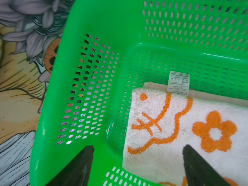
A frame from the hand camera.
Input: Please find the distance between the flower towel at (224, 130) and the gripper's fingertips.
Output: The flower towel at (224, 130) is 12.5 cm away.
